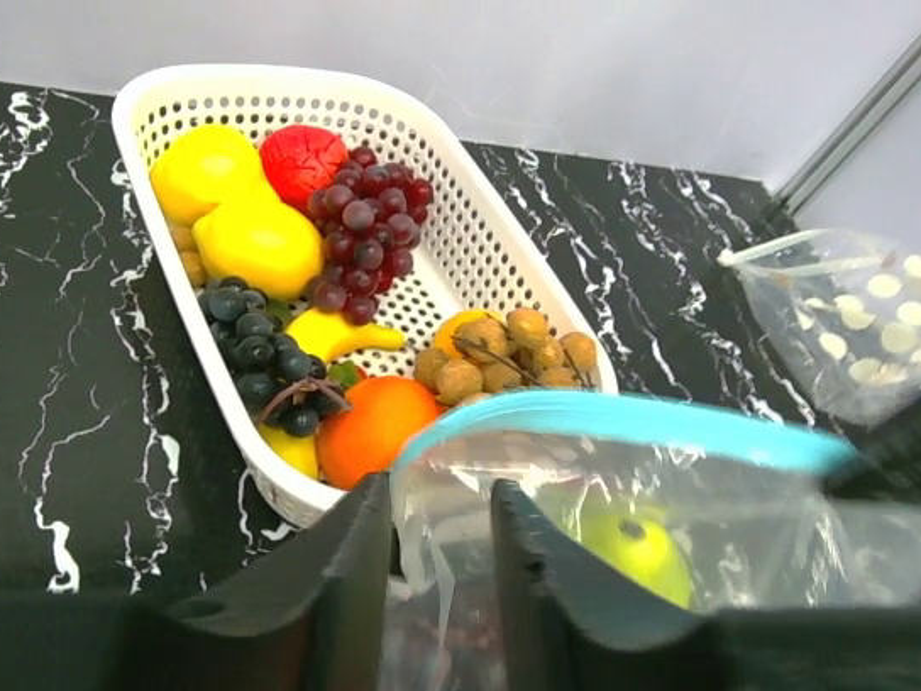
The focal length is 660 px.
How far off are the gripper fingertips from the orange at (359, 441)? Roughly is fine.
20 centimeters, roughly.

